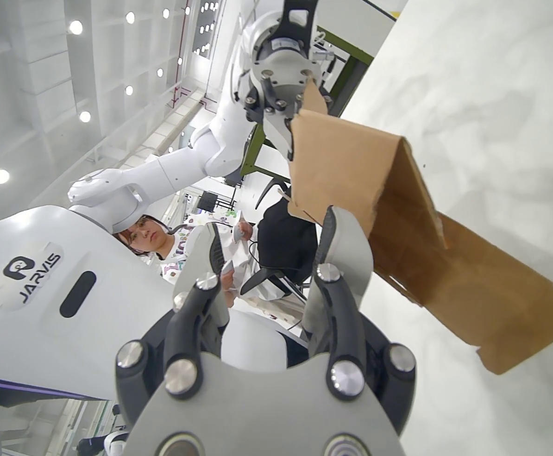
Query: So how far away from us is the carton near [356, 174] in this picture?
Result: about 133 millimetres
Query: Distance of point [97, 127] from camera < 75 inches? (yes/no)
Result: no
